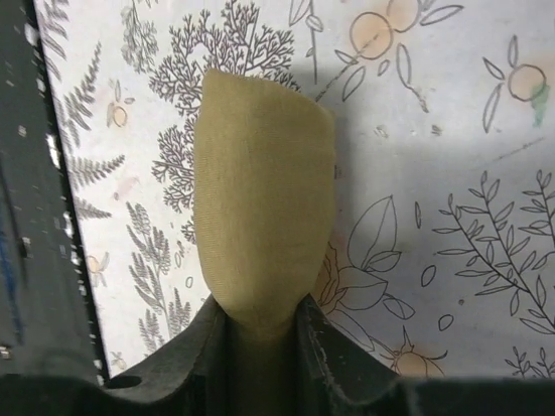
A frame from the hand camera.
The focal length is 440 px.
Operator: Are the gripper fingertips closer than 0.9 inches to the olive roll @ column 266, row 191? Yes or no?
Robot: No.
